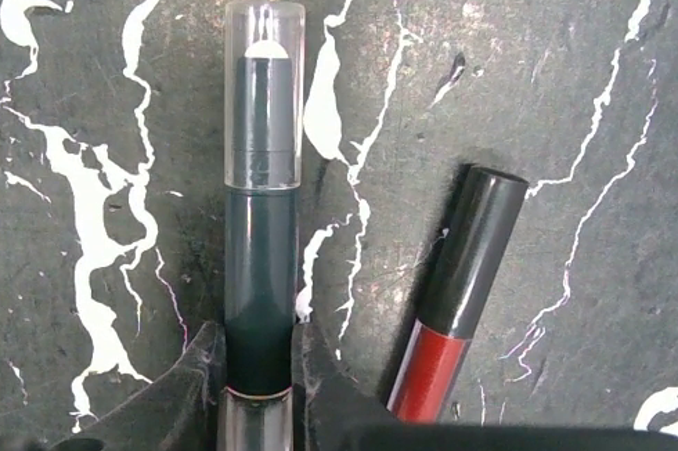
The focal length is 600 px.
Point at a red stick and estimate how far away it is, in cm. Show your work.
Position in the image: (460, 293)
Opposite edges: (427, 286), (483, 306)
Span in pixels = sqrt((483 - 427)**2 + (306 - 286)**2) = 59 px
Physical span ~ 1.4 cm
Depth = focal length * physical span / span in pixels = 600 * 1.4 / 59 = 14.2 cm
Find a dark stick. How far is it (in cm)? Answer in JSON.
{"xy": [262, 245], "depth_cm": 12.9}
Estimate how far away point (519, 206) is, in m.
0.137
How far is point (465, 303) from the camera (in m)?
0.140
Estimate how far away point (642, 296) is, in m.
0.151
